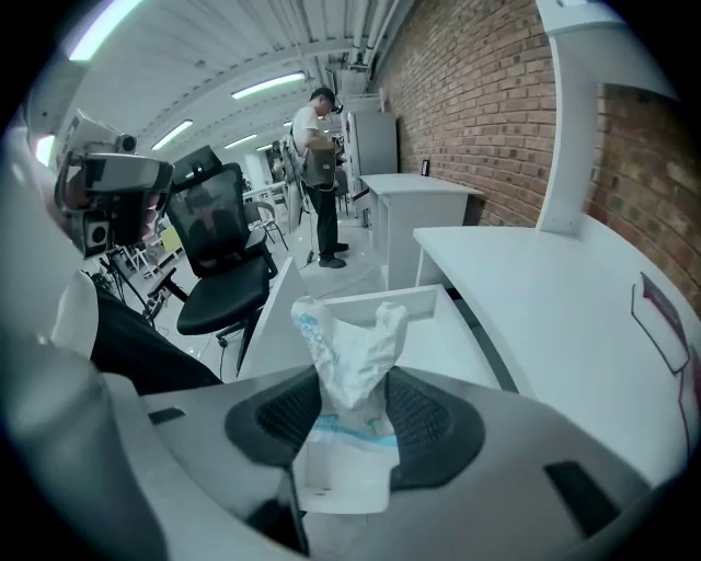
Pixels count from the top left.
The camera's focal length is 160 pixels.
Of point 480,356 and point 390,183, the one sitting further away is point 390,183.
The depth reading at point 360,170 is 185.7 cm.
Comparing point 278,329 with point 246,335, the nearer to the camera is point 278,329.
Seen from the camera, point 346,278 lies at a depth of 151.4 cm.
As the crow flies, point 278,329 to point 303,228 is 265.0 cm.
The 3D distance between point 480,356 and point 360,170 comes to 224.9 cm.
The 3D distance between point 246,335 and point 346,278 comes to 93.2 cm.
